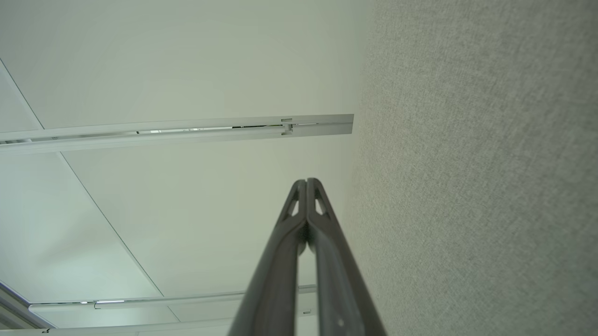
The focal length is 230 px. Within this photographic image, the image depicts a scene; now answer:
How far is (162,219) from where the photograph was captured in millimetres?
897

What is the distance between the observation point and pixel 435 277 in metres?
0.193

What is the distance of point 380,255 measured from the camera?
0.996 ft

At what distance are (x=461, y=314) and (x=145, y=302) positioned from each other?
1.444 metres

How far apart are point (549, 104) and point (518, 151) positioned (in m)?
0.027

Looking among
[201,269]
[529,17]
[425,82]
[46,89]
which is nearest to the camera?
[529,17]

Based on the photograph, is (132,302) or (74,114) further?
(132,302)

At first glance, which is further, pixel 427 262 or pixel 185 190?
pixel 185 190

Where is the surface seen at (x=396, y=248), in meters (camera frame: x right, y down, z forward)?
(0.110, 0.092, 0.255)

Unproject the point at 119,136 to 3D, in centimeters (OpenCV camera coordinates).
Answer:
(-55.0, -9.2, 69.4)

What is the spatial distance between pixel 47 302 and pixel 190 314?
0.703m

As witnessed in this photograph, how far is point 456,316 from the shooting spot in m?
0.170

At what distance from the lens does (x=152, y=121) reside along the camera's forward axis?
700 millimetres

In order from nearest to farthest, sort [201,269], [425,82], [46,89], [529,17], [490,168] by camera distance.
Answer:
[529,17] → [490,168] → [425,82] → [46,89] → [201,269]

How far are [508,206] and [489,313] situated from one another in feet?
0.244

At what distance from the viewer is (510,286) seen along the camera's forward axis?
127mm

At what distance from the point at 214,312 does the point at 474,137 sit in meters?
1.513

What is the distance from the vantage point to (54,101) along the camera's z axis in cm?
63.7

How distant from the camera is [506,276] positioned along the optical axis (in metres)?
0.129

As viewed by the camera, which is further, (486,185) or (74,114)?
(74,114)

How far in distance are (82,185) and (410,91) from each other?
3.351 ft

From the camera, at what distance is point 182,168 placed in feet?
2.578

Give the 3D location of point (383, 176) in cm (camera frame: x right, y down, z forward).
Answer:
(10.3, 1.2, 27.7)
